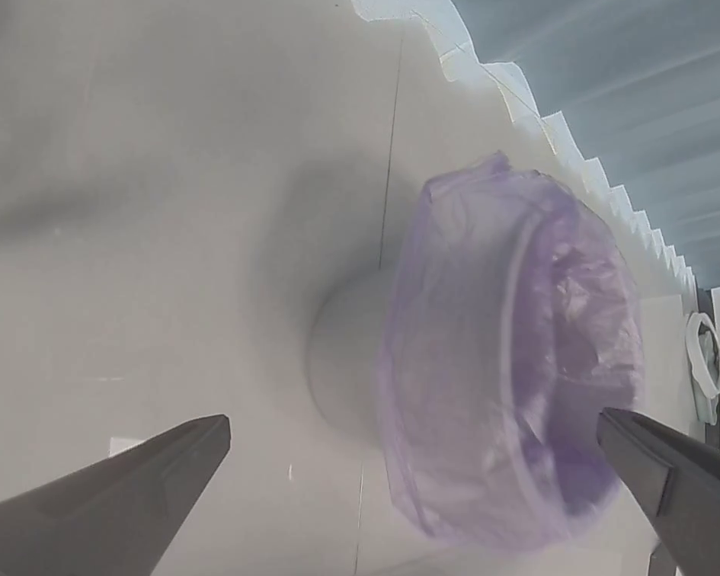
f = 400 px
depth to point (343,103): 452 millimetres
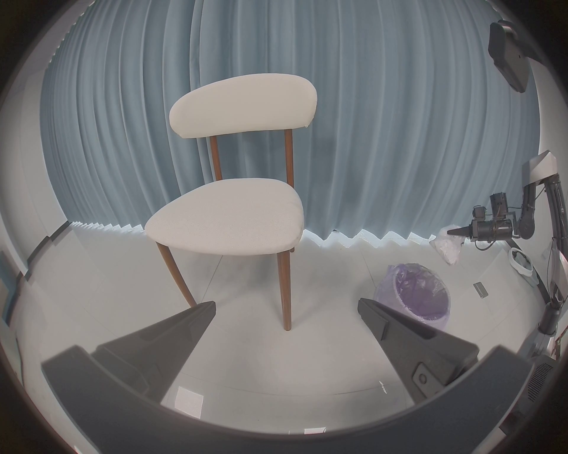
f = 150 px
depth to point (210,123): 408 millimetres
